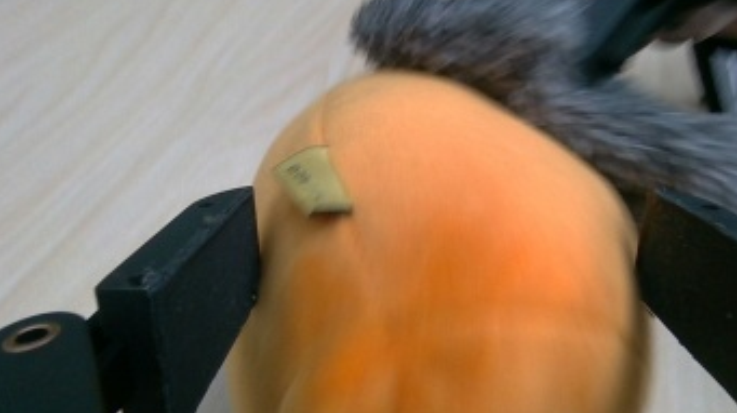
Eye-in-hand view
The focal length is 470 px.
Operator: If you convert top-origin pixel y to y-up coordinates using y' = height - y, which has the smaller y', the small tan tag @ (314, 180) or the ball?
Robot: The ball.
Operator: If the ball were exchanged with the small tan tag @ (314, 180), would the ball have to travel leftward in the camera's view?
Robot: Yes.
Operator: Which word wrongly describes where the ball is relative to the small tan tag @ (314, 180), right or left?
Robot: Left.
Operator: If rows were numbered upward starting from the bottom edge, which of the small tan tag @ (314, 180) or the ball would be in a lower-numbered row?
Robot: The ball.
